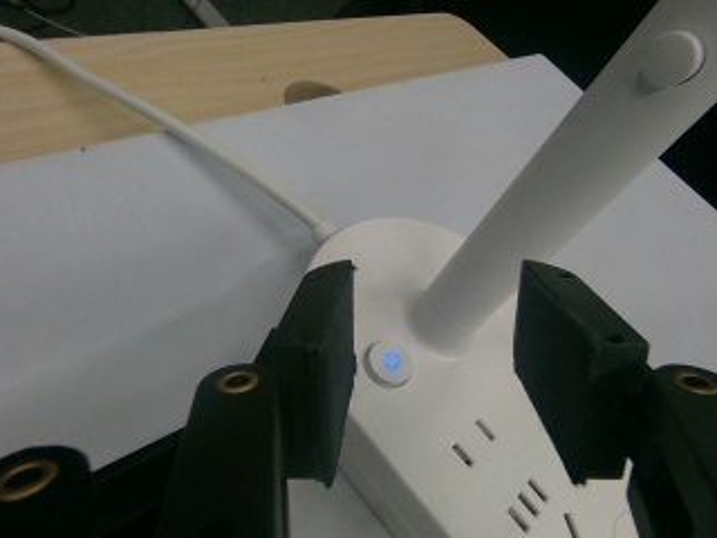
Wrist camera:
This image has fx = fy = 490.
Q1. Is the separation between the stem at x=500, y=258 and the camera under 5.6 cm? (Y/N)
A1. N

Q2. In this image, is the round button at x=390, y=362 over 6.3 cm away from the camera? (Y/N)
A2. Y

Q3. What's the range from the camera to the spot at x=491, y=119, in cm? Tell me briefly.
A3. The spot at x=491, y=119 sits about 33.4 cm away.

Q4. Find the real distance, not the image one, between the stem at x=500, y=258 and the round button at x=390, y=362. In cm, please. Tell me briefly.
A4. Looks like 4.9 cm.

